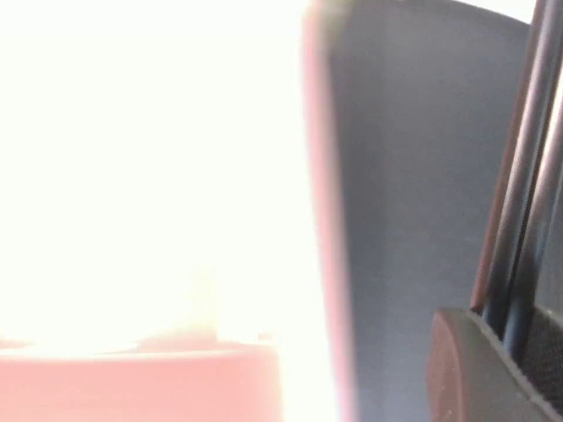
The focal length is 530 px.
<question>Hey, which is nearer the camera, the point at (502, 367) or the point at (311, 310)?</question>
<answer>The point at (502, 367)</answer>
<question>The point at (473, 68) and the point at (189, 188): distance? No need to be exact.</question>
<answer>~17 centimeters</answer>
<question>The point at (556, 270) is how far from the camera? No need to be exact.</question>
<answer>~32 centimeters</answer>
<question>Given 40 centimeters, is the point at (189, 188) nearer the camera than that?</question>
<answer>Yes</answer>
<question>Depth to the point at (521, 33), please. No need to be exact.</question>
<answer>~30 centimeters</answer>
